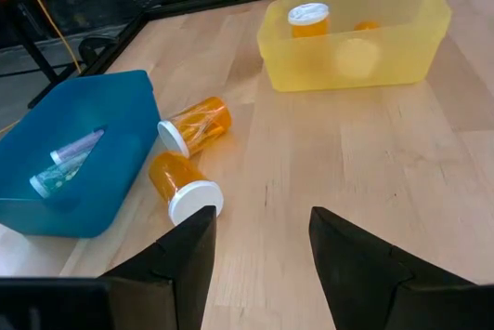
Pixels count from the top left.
Query: how should the end effector move to reach the orange bottle at (310,19), relative to itself
Result: Right by 0.072 m; up by 0.101 m; forward by 0.284 m.
Query: For the hand to aim right at the yellow bin at (357,56), up or down according to its camera?
Result: Up.
Query: How far does the hand have to reach forward to get level with the yellow bin at (357,56)?
Result: 0.240 m.
Query: Would you say the yellow bin at (357,56) is left or right of the gripper?
Result: Right.
